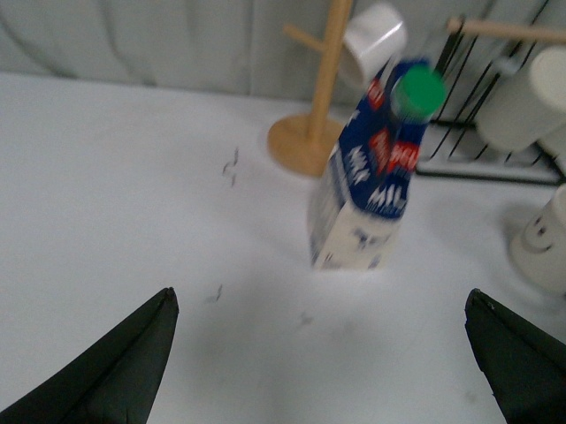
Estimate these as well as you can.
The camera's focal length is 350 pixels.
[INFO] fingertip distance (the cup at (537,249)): 14.6 inches
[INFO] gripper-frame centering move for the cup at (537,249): 10.2 inches right / 5.7 inches down
